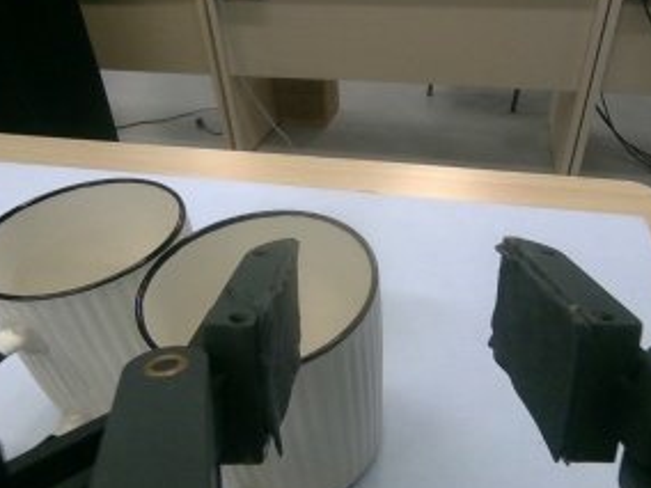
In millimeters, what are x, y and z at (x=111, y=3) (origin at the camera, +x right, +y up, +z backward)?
(-728, 820, -1731)

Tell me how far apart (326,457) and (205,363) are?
129 mm

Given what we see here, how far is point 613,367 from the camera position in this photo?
0.226ft

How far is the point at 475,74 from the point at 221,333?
1.608 metres

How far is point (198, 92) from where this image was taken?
2610mm

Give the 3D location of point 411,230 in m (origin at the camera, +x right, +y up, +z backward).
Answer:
(0.063, 0.010, -0.361)

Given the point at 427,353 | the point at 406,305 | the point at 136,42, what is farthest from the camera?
the point at 136,42

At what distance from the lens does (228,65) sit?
1.742 metres

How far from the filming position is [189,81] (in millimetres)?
2769

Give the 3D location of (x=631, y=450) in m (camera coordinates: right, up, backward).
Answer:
(0.044, -0.030, -0.068)

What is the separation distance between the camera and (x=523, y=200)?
41.6 centimetres

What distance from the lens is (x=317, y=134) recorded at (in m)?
2.109

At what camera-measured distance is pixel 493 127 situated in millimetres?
2046

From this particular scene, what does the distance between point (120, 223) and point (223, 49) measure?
5.265ft

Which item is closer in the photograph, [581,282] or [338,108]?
[581,282]

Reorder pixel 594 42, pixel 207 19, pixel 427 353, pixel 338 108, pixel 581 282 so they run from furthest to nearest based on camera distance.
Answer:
1. pixel 338 108
2. pixel 207 19
3. pixel 594 42
4. pixel 427 353
5. pixel 581 282

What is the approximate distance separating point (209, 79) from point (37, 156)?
2.369m

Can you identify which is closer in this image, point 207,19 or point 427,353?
point 427,353

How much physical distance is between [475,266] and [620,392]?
0.259m

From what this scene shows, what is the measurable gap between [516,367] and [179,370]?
0.195 feet

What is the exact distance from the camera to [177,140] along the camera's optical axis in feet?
7.015

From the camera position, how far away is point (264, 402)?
0.077m

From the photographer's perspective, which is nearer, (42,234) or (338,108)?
(42,234)
